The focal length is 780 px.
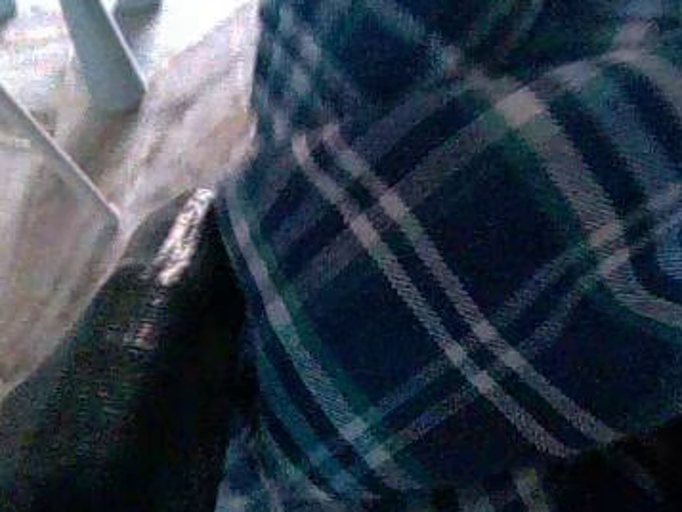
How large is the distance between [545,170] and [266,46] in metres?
0.04

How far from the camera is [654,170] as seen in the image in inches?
2.36

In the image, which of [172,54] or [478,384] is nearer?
[478,384]

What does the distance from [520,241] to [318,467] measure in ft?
0.10

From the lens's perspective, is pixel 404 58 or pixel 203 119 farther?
pixel 203 119

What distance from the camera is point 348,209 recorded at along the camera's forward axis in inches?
2.67

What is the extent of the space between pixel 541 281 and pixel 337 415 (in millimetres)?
22

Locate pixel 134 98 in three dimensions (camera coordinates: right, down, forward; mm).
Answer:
(-288, -221, 1079)

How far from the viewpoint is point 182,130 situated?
3.466 ft

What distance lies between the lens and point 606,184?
0.06 m

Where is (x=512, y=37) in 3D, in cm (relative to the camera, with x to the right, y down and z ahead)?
(1.7, -2.1, 7.4)

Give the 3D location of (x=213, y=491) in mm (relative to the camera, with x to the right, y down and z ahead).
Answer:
(-12, 22, 74)

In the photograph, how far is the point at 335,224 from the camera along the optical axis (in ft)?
0.23

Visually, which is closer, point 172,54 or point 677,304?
point 677,304

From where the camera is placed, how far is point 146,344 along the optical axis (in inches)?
2.56

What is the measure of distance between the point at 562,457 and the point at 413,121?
0.105 ft

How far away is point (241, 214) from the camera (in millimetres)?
76

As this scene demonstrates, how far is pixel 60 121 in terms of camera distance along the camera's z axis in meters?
1.08

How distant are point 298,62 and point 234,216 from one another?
2.0 centimetres

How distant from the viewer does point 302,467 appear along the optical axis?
76 mm

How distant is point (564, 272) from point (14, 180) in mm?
1071
